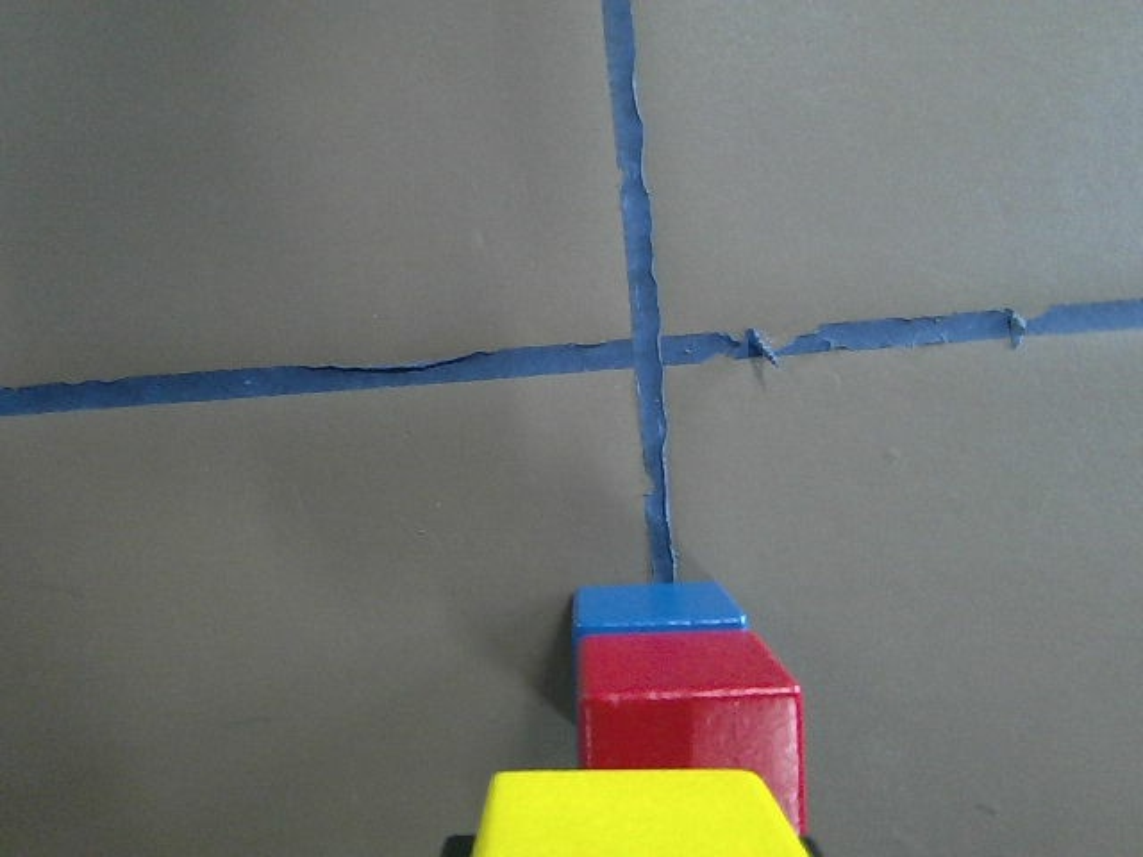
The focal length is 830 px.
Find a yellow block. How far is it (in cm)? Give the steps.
Pixel: (542, 813)
Opposite edges: (484, 813), (783, 813)
Size in pixels = 783 - 484 = 299 px
Real size ~ 4.9 cm
Distance = focal length * real size / size in pixels = 830 * 4.9 / 299 = 13.6 cm
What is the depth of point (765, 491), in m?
0.282
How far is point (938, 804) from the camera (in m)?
0.286
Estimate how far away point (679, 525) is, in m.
0.282
